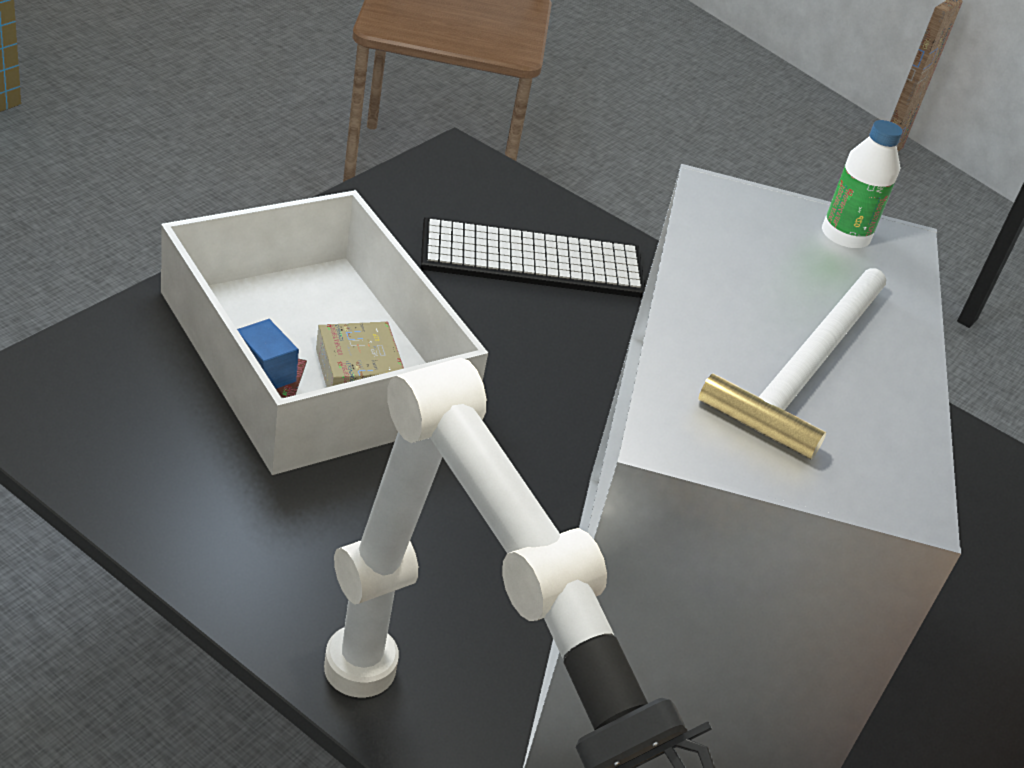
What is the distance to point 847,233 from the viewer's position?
143.6 cm

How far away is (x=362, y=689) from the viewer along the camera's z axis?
4.908 ft

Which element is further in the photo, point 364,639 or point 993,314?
point 993,314

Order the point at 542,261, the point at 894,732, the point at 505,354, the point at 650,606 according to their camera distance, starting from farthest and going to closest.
1. the point at 542,261
2. the point at 505,354
3. the point at 894,732
4. the point at 650,606

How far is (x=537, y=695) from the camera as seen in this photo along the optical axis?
1552 millimetres

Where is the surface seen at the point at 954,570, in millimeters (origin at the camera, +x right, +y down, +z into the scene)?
(589, 248, 1823)

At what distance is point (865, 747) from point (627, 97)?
9.186 ft

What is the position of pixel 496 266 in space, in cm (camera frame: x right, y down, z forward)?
(-2.4, -18.4, 214.3)

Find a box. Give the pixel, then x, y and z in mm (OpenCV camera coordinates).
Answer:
[356, 351], at (-213, -45, 1879)

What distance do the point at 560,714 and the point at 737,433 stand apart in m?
0.358

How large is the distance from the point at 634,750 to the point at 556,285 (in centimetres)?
116.7

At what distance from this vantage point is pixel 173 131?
11.523 feet

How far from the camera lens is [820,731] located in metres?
1.285

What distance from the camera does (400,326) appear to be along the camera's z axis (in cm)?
200.3

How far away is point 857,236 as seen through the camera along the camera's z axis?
143.7 cm

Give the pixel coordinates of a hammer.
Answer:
[794, 376]

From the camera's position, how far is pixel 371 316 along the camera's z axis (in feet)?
6.619

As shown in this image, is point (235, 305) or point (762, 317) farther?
point (235, 305)

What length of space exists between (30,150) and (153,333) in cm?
165.7
